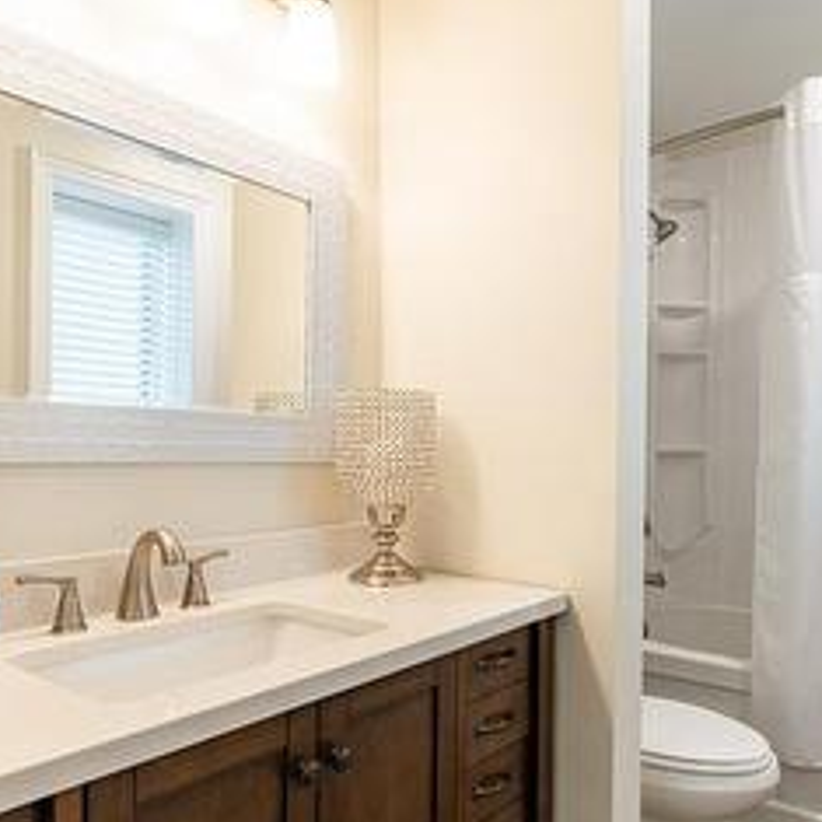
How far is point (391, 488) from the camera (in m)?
1.45
